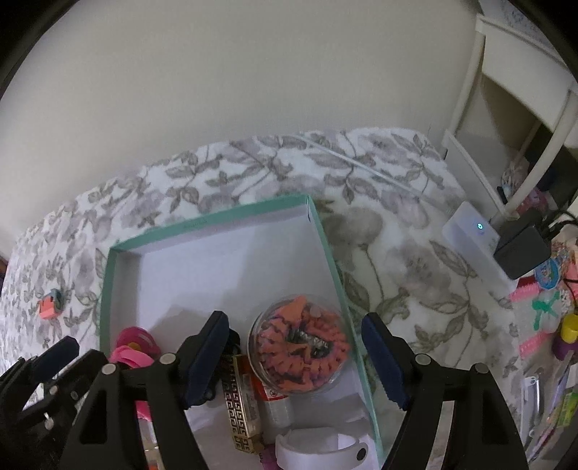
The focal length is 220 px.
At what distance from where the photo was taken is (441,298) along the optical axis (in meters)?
0.179

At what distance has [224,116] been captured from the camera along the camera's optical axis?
0.926 feet

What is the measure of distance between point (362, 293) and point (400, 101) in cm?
32.3

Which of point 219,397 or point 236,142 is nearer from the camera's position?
point 219,397

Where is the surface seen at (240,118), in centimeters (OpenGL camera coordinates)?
(-8.0, 20.8, -28.9)

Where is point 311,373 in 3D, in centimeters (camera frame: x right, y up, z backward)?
(1.1, -7.4, -12.4)

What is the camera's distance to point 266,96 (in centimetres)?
26.5

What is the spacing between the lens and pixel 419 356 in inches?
2.71

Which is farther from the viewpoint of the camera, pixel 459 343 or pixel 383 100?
pixel 383 100

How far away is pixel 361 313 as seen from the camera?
0.590 feet

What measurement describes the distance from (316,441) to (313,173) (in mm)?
273

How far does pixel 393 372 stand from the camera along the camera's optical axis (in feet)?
0.227

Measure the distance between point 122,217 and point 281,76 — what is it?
0.999 feet

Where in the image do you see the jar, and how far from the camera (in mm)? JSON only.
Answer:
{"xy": [300, 347], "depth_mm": 129}

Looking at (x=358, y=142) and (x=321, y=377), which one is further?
(x=358, y=142)

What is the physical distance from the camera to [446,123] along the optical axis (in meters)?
0.300

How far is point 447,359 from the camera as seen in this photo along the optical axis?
5.96 inches

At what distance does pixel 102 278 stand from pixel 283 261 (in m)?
0.239
